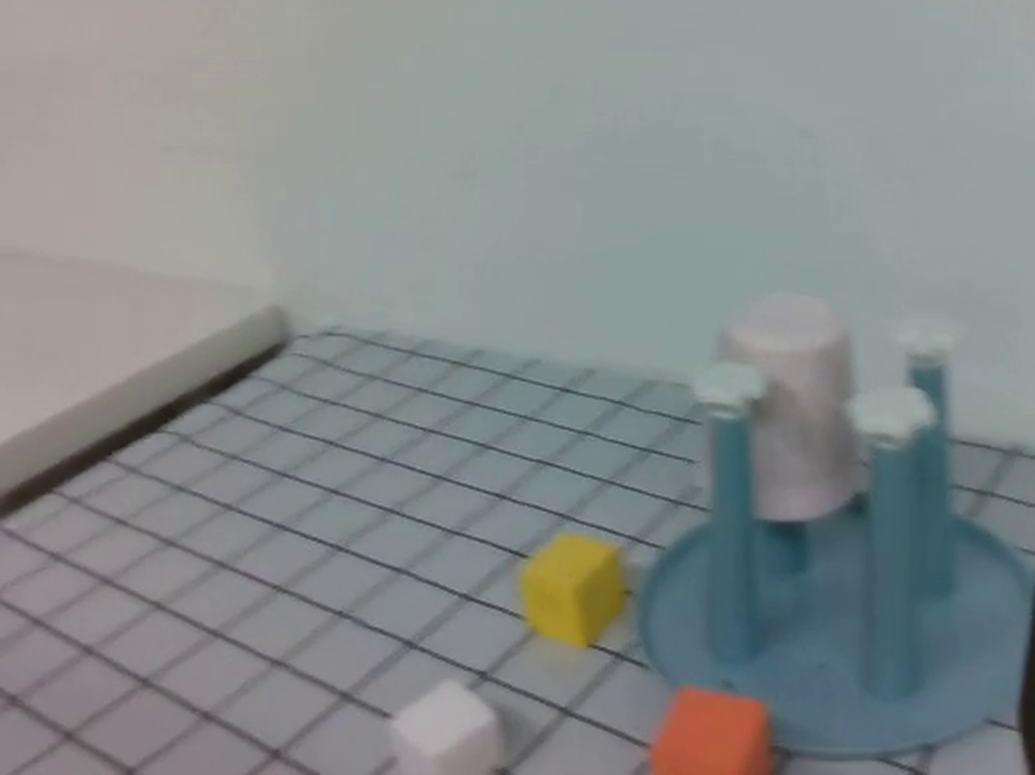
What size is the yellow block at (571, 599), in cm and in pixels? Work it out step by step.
Real size ~ 4.5 cm
Edge pixels: (571, 534), (571, 642)
Size in the image = 642 - 534 = 108 px
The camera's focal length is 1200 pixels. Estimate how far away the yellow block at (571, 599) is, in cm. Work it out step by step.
Distance = focal length * real size / size in the image = 1200 * 4.5 / 108 = 50.0 cm
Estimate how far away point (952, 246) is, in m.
0.58
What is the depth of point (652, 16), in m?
0.60
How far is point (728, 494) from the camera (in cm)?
45.7
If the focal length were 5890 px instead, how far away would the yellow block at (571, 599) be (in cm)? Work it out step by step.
Distance = focal length * real size / size in the image = 5890 * 4.5 / 108 = 245.4 cm
